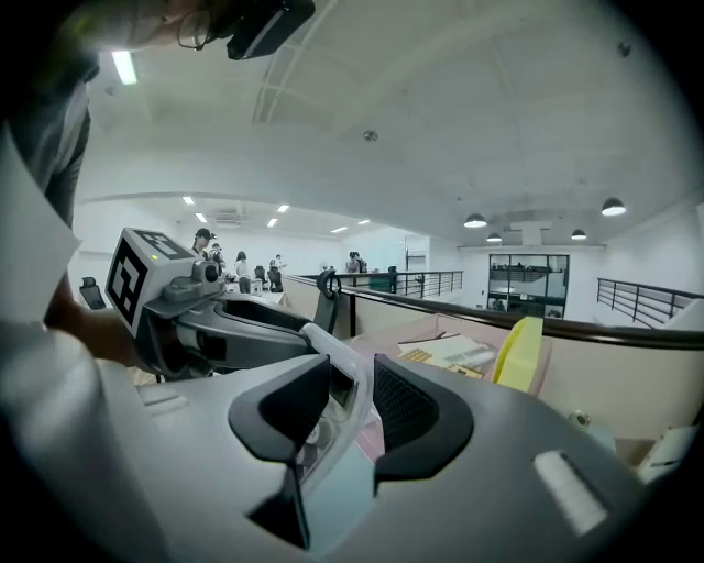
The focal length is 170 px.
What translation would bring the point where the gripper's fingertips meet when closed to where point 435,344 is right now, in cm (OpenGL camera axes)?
(19.9, -11.1, -24.1)

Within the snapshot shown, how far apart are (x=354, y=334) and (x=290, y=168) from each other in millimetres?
2643

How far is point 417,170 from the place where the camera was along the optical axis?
326.7cm

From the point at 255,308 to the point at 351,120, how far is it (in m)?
3.207

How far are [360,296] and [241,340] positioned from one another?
921 mm

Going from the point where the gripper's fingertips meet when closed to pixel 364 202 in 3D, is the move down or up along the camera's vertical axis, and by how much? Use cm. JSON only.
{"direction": "up", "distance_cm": 149.3}

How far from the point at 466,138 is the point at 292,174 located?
3.177 m

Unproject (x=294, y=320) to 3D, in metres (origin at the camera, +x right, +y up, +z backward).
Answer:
(-0.062, -0.049, -0.166)

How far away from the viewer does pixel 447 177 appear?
10.907 ft

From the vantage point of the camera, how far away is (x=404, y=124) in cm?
215.6

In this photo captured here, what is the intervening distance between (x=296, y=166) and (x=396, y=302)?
2698 mm

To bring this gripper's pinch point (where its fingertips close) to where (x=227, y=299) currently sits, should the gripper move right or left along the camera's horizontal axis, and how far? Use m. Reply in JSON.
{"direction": "left", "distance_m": 0.128}

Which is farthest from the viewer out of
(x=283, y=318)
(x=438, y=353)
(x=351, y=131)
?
(x=351, y=131)

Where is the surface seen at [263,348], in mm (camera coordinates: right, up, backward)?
(-65, -54, -107)

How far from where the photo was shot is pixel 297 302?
1962 mm

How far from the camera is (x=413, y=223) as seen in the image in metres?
4.056

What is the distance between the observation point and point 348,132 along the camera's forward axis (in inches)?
93.44

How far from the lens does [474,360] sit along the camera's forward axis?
0.273 metres

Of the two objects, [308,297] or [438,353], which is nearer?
[438,353]

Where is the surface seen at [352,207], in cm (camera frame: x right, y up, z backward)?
(-0.4, 129.4, -306.7)

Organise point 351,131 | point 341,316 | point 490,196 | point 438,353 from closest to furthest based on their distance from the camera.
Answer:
point 438,353 → point 341,316 → point 351,131 → point 490,196

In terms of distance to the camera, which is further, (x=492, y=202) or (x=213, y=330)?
(x=492, y=202)

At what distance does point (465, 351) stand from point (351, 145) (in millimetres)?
3536

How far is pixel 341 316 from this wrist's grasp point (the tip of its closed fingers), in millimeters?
1060

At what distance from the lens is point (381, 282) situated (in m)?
3.817

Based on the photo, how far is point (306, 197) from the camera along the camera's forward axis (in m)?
2.554

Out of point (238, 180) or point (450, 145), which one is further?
point (450, 145)
